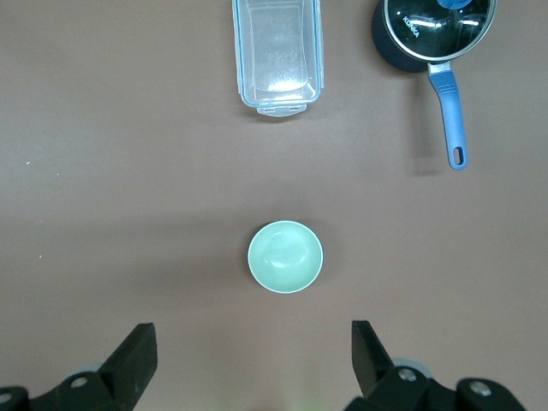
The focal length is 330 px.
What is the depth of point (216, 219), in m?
0.64
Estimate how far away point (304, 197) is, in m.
0.63
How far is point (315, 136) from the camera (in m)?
0.61
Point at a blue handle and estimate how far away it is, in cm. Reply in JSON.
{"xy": [443, 81], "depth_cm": 52.4}
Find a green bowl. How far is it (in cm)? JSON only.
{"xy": [284, 254], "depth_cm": 64.0}
